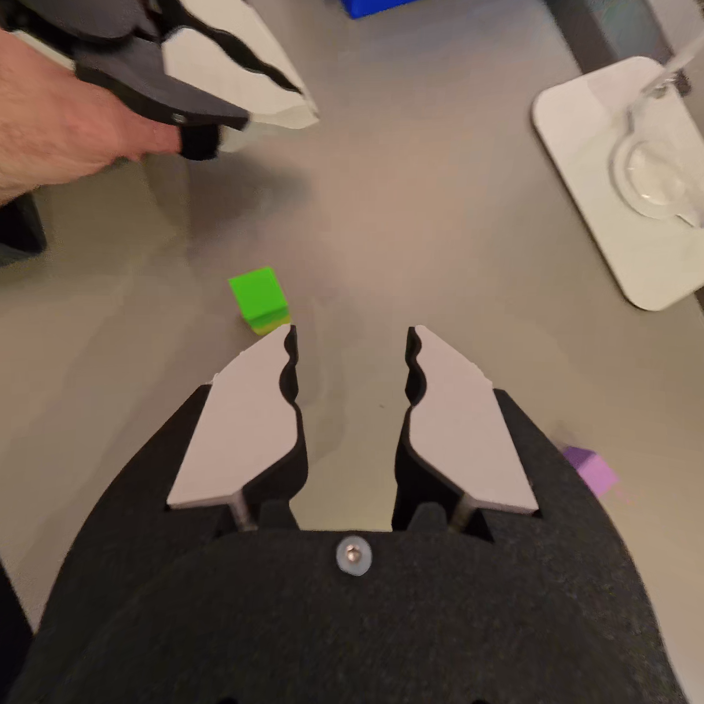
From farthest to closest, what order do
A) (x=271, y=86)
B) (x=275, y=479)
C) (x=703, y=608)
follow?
(x=703, y=608) > (x=271, y=86) > (x=275, y=479)

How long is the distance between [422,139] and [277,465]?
0.952ft

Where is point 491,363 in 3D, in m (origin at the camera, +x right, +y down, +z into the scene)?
(0.115, 0.009, 0.244)

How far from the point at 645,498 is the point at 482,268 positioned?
0.240 metres

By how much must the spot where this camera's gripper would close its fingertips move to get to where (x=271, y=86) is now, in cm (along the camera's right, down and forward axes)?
(-4.6, -14.1, 2.5)

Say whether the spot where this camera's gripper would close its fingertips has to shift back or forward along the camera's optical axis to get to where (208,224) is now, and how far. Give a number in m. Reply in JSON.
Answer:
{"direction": "forward", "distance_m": 0.078}

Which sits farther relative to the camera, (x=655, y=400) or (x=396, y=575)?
(x=655, y=400)

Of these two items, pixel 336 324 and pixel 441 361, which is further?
pixel 336 324

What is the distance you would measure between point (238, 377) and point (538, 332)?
0.253m

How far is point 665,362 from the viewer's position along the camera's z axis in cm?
26.8

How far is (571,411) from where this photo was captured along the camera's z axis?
0.250 metres

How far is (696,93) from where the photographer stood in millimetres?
305

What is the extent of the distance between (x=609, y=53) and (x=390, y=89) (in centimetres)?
23.6

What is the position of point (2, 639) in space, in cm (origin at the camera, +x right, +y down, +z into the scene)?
(-24.3, 20.0, 20.6)

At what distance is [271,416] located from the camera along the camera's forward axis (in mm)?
80

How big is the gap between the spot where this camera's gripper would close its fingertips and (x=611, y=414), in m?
0.258

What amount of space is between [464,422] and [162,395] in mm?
205

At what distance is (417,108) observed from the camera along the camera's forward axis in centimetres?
25.6

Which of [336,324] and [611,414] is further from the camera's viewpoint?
[611,414]

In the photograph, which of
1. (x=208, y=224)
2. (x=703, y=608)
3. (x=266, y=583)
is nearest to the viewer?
(x=266, y=583)

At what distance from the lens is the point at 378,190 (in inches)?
9.59

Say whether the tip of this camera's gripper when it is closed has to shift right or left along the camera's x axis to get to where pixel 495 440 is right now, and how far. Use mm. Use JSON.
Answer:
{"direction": "right", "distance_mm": 35}

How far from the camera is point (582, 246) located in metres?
0.268

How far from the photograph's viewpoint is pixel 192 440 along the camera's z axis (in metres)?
0.073

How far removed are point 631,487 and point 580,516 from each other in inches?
11.16

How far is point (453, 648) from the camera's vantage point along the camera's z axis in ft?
0.132

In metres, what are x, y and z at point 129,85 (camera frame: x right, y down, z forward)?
(-0.095, -0.114, 0.127)
